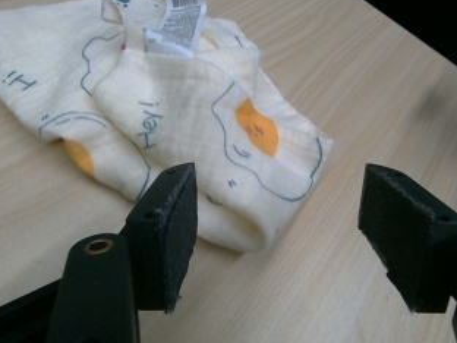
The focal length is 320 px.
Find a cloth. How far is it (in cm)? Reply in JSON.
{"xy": [147, 112], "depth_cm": 16.9}
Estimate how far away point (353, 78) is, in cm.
28.6
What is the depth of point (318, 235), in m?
0.191
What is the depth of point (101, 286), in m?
0.055
